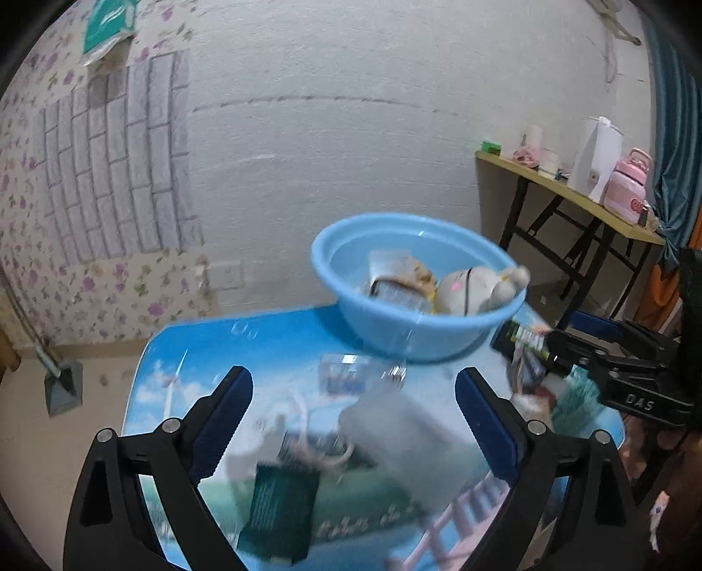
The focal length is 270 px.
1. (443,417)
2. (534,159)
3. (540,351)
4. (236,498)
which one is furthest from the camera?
(534,159)

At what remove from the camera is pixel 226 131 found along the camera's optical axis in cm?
54.4

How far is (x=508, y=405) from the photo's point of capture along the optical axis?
2.96 inches

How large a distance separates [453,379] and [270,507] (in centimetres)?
22.2

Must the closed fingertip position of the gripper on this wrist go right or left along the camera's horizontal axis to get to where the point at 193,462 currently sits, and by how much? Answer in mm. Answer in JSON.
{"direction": "left", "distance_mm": 45}

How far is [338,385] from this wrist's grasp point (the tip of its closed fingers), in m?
0.121

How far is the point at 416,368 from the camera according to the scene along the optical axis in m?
0.283

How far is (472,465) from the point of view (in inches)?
6.40

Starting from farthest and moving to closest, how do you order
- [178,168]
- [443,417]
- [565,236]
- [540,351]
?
[565,236]
[178,168]
[540,351]
[443,417]

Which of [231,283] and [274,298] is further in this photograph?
[274,298]

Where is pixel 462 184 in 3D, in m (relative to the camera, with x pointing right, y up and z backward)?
(0.380, 0.379, -0.825)

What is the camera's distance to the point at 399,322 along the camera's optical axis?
0.209 meters

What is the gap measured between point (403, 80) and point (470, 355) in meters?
0.727

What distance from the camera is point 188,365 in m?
0.260

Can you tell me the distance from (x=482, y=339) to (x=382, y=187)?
23.29 inches

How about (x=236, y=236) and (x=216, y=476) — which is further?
(x=236, y=236)

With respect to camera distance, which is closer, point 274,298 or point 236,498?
point 236,498

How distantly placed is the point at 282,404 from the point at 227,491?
103 millimetres

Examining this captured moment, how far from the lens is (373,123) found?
25.18 inches

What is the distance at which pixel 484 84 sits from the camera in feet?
1.986

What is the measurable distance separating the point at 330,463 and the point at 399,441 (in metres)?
0.058

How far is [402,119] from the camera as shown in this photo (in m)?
0.649

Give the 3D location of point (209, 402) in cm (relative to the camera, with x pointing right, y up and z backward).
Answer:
(-5.0, -3.8, -7.9)

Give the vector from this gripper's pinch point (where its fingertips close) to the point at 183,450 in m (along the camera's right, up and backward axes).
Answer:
(-0.049, -0.011, 0.073)

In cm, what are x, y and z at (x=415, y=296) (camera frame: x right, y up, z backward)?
(6.0, -0.2, -25.0)

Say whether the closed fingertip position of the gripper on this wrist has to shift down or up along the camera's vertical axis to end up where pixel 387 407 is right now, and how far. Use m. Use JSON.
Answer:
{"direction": "down", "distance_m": 0.058}

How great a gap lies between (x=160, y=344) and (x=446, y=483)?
0.348 meters
